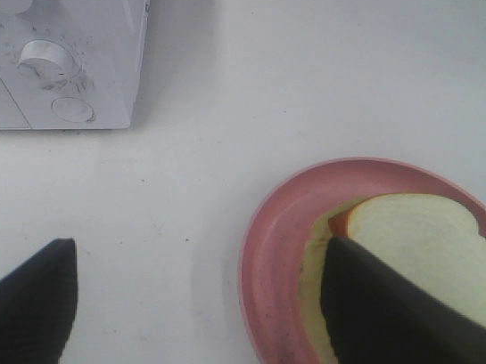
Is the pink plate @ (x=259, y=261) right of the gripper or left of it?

right

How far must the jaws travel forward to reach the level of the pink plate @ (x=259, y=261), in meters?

0.195 meters

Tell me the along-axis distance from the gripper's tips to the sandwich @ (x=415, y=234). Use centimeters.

16.5 centimeters

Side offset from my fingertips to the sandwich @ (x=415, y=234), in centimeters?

right 15.1 centimeters

